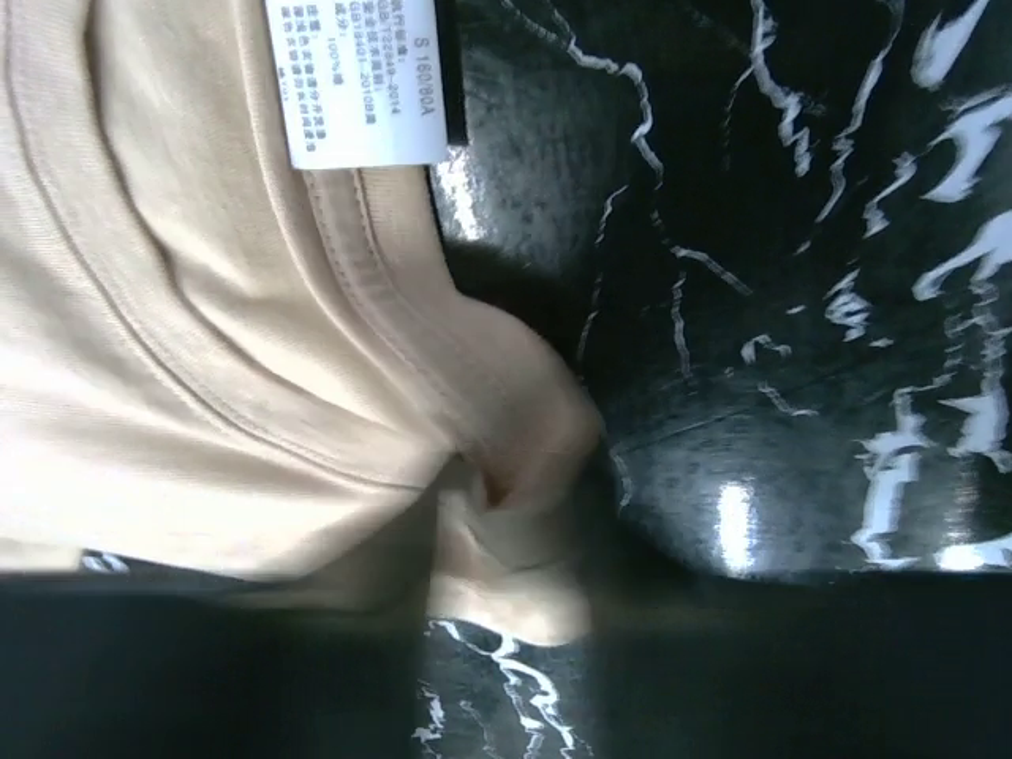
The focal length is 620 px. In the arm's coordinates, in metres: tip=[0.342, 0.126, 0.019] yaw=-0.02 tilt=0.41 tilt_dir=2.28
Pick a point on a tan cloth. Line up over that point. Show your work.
Tan cloth: pixel (247, 362)
Spot straight below the gripper: (504, 466)
Gap right in the image ≈ -0.061 m
Gap up in the image ≈ 0.023 m
Image right, in the arm's axes = (cos(yaw), sin(yaw)) = (cos(-0.02), sin(-0.02)) = (1.000, -0.020)
Image up, in the arm's axes = (-sin(yaw), cos(yaw)) = (0.020, 1.000)
Move = gap right · image right + gap up · image up = -0.061 · (1.000, -0.020) + 0.023 · (0.020, 1.000) = (-0.061, 0.024) m
New position = tip + move = (0.342, 0.126) + (-0.061, 0.024) = (0.281, 0.150) m
Distance to move = √((-0.061)² + 0.024²) = 0.066 m
Already lined up (within 0.02 m)? 0.066 ≥ 0.02, so no
